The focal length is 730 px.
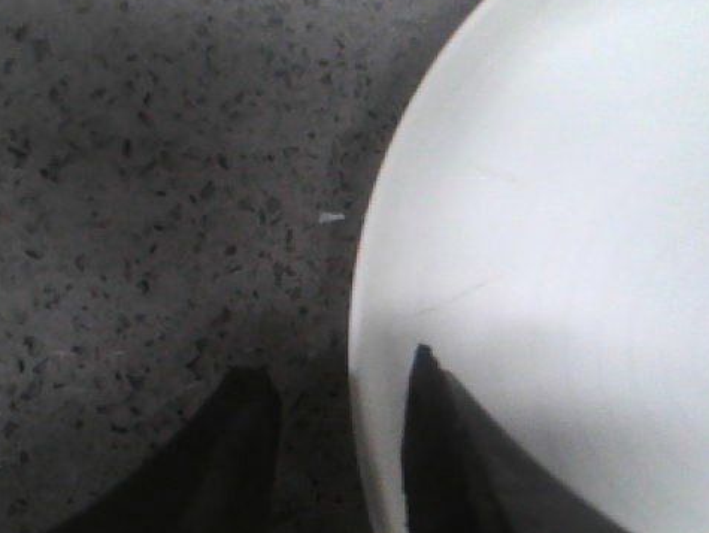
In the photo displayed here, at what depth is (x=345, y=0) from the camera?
0.488 ft

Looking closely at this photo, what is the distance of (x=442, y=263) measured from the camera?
0.476ft

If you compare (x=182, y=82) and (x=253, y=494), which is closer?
(x=253, y=494)

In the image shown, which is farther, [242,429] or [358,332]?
[358,332]

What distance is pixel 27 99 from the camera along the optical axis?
0.441ft

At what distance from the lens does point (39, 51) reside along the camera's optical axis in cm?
13.6

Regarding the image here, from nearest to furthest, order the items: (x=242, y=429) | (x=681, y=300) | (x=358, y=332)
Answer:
(x=242, y=429) → (x=358, y=332) → (x=681, y=300)

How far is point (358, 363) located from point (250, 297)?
2.4cm

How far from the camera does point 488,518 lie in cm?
8.0

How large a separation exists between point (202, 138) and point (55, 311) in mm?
42

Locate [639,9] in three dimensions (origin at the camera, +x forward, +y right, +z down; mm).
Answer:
(157, 61, -55)

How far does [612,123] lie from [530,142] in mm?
20

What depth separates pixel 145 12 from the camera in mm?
140

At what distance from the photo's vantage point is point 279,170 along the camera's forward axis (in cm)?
14.3

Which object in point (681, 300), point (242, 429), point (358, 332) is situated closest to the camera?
point (242, 429)

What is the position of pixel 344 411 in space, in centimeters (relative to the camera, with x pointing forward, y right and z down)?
(14.1, -0.2, 2.8)

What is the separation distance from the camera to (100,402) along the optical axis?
0.432ft

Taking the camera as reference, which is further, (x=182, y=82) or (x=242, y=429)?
(x=182, y=82)

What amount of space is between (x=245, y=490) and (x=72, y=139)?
0.07 m

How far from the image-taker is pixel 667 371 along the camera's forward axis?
0.15 meters

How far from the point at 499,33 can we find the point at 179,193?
0.230ft

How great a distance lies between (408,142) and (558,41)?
0.04 metres

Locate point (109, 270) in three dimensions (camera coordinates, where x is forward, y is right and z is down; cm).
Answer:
(13.4, -4.5, 0.1)
